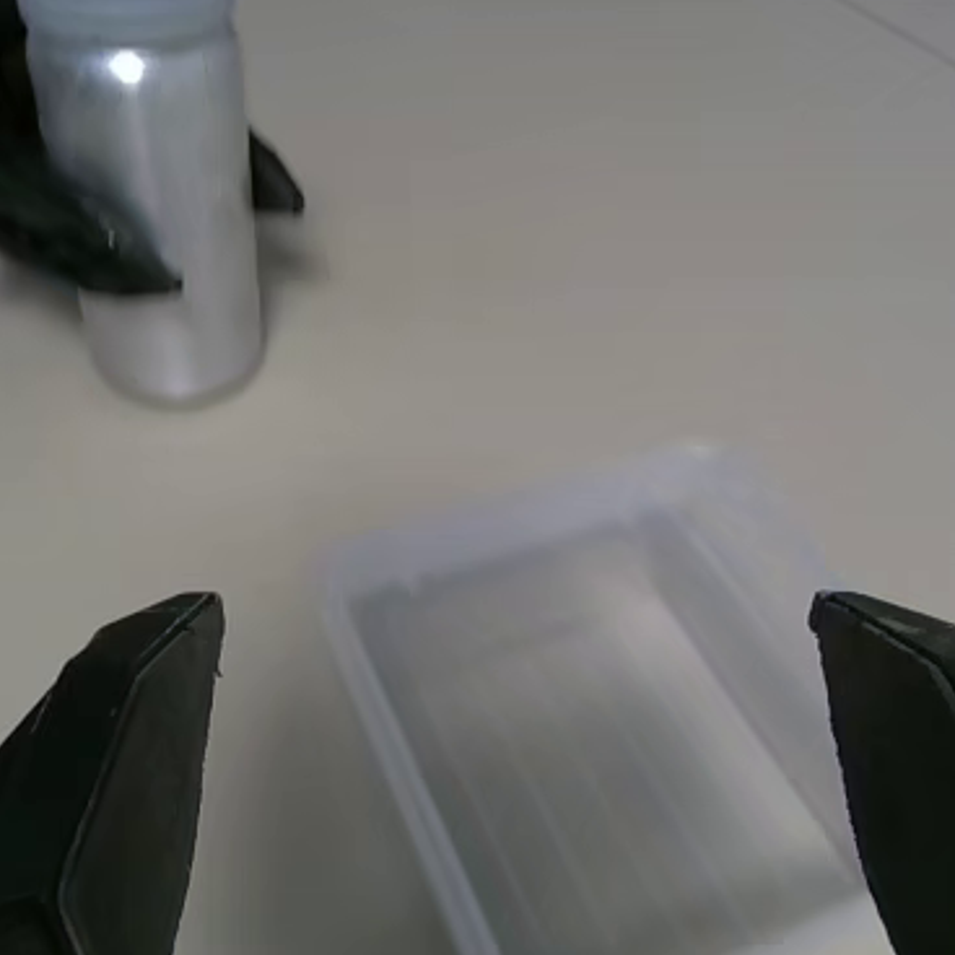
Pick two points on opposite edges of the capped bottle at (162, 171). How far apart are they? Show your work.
Actual span ~ 4.7 cm
Endpoints: (76, 180), (249, 163)
Apparent span = sqrt((249 - 76)**2 + (180 - 163)**2) = 174 px
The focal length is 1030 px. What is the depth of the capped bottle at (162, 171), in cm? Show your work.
Depth = focal length * actual span / apparent span = 1030 * 4.7 / 174 = 27.8 cm
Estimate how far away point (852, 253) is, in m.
0.377
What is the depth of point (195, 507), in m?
0.280
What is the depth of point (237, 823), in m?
0.218
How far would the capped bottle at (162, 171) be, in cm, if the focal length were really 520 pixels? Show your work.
Depth = focal length * actual span / apparent span = 520 * 4.7 / 174 = 14.0 cm
